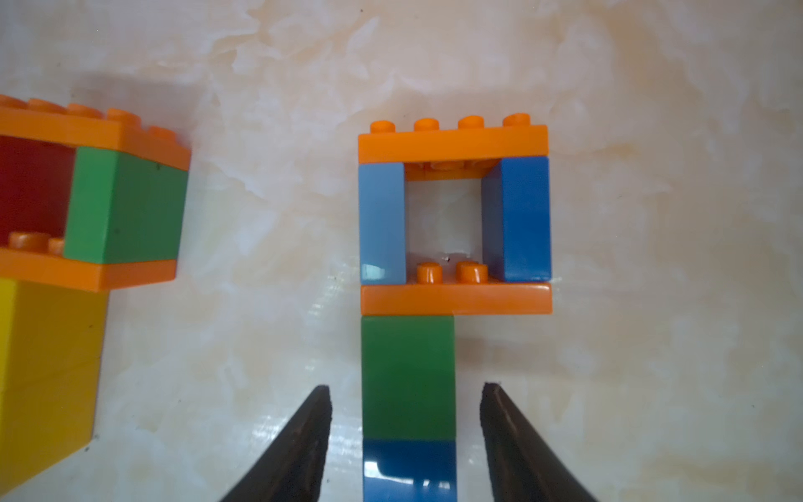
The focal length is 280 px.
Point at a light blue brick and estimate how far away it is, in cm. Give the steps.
Location: (383, 239)
Endpoints: (359, 224), (405, 223)
Size in the image = sqrt((405 - 359)^2 + (224 - 223)^2) = 46 px
Actual size: about 1.6 cm
Depth = focal length * actual size / size in the image = 280 * 1.6 / 46 = 9.7 cm
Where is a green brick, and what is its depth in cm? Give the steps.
Location: (408, 346)
Endpoints: (362, 378), (454, 378)
Size in the image = 454 - 362 = 92 px
Actual size: about 3.1 cm
Depth = focal length * actual size / size in the image = 280 * 3.1 / 92 = 9.4 cm
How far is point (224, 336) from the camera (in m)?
0.13
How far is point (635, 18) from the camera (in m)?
0.12
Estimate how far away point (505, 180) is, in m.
0.10
